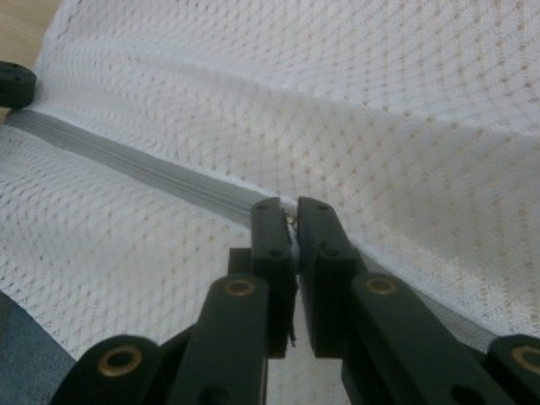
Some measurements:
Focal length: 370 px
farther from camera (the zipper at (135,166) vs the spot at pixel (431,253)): zipper at (135,166)
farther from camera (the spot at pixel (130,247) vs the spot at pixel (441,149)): spot at pixel (130,247)
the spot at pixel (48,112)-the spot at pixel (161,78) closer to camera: spot at pixel (161,78)
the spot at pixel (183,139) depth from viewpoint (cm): 18.1
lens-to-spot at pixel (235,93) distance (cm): 17.2
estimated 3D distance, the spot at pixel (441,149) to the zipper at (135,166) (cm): 14.4
